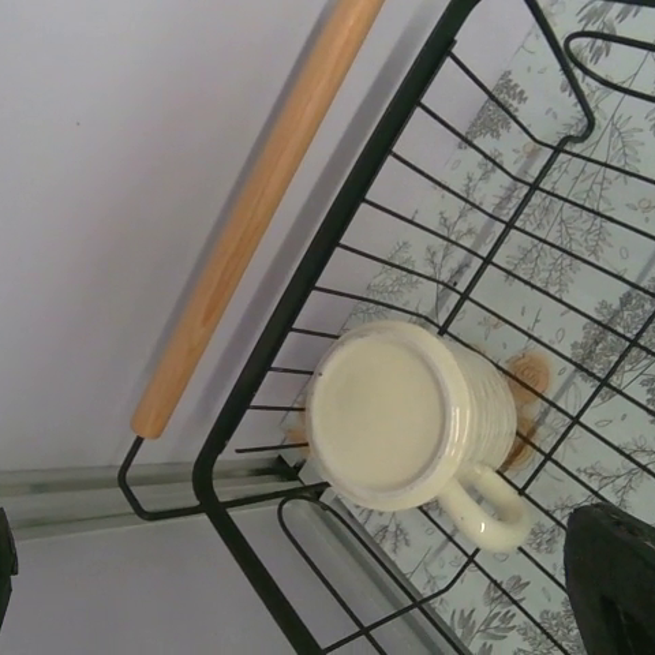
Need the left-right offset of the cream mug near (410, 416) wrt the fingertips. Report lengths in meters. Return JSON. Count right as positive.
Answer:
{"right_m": 0.066}
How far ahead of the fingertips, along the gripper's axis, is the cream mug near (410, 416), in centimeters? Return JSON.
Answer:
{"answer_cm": 18.7}
